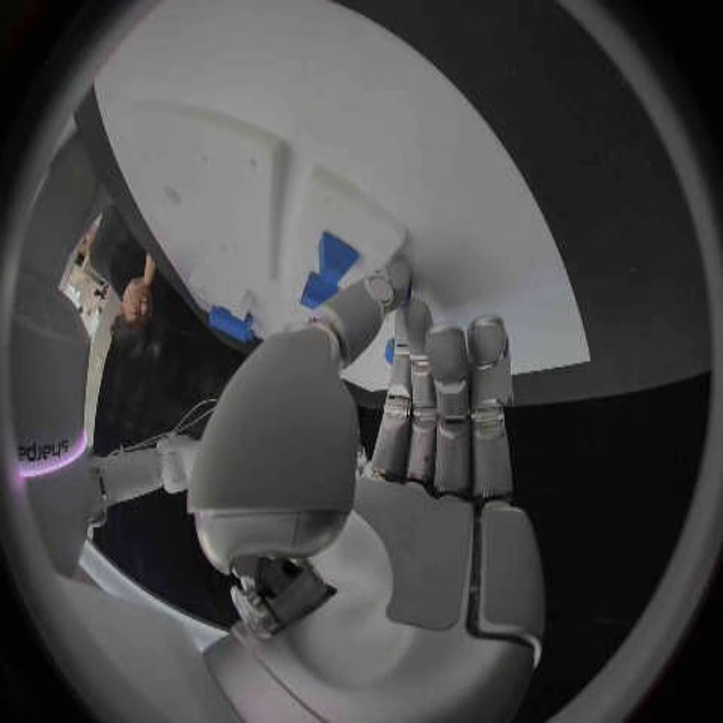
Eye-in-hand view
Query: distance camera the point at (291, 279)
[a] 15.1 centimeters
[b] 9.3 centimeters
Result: a
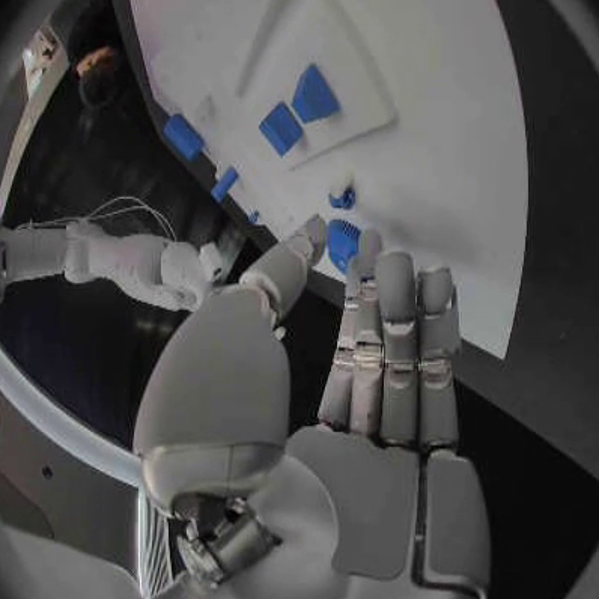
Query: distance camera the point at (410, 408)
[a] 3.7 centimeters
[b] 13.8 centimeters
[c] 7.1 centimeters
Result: c
